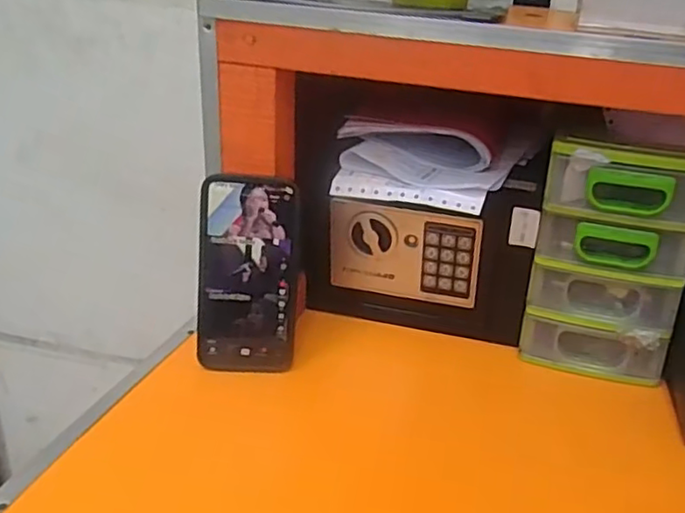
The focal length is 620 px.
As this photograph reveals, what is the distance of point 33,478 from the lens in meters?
0.47

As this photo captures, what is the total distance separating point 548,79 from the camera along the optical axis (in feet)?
1.45

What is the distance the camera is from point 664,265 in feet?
1.70

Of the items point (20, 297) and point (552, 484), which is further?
point (20, 297)

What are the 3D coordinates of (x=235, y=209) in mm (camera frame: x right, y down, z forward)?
(-88, -42, 546)

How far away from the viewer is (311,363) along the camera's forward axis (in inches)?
22.91

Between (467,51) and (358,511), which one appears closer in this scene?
(467,51)

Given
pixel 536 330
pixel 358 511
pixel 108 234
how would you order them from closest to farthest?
pixel 358 511
pixel 536 330
pixel 108 234

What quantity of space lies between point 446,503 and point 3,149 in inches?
38.37

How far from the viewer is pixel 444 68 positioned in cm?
47.0

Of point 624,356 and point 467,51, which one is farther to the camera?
point 624,356

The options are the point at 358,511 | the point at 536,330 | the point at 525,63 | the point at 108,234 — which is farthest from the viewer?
the point at 108,234

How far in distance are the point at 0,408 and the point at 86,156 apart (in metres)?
0.56

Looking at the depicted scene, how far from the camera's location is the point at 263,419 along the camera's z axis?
552mm

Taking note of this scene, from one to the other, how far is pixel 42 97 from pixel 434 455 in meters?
0.89

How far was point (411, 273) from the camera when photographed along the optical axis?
0.61 meters

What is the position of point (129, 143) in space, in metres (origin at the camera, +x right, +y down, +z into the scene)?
(-0.334, -0.185, 1.041)

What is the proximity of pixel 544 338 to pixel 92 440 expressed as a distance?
0.39 m

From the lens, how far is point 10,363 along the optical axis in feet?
4.29

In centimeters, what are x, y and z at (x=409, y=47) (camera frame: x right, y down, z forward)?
(5.4, -16.4, 47.1)

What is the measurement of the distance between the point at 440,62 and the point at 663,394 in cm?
35.4

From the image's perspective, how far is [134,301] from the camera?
1.17 meters

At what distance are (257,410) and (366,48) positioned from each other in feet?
1.04
